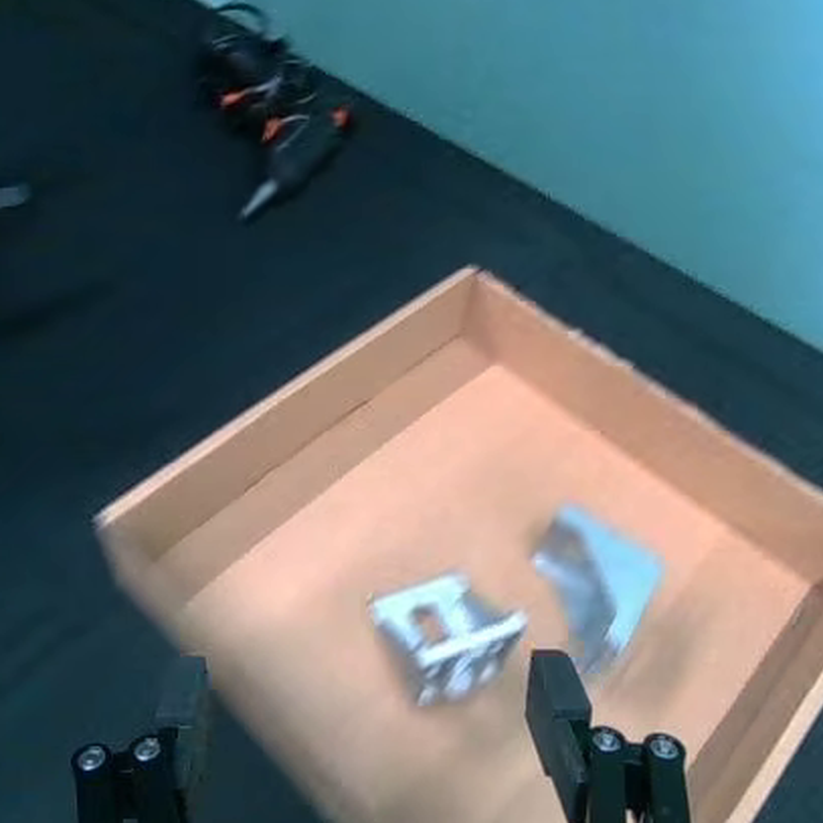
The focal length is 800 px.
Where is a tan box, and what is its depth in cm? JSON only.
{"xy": [419, 458], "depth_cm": 33.8}
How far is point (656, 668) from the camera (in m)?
0.283
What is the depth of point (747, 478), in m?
0.309
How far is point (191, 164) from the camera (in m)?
0.465
